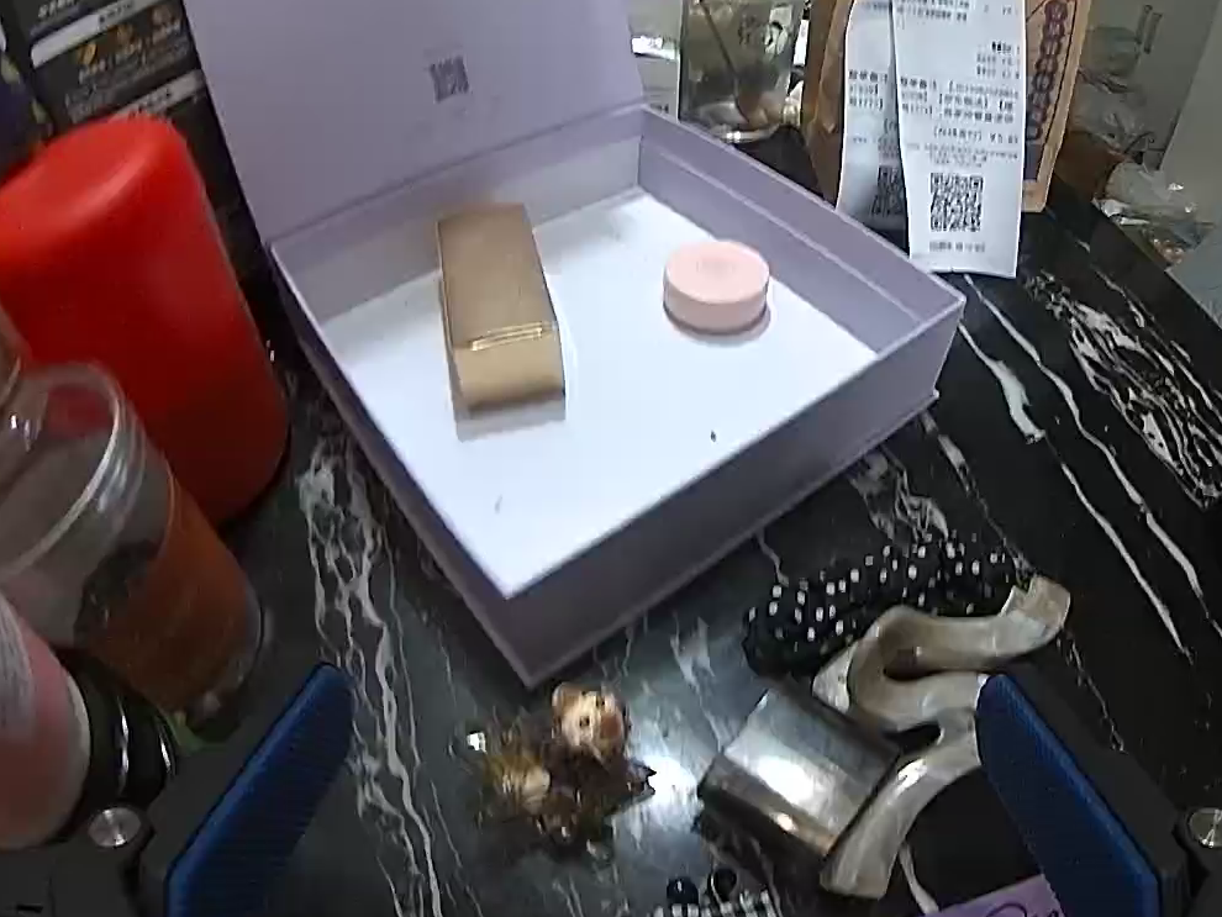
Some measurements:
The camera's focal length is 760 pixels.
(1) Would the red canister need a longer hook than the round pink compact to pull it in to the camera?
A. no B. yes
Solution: A
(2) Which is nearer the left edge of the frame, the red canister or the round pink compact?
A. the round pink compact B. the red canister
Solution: B
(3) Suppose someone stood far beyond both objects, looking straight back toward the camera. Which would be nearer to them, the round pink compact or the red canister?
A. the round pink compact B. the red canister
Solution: A
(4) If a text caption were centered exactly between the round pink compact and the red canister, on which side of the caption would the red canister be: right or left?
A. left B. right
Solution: A
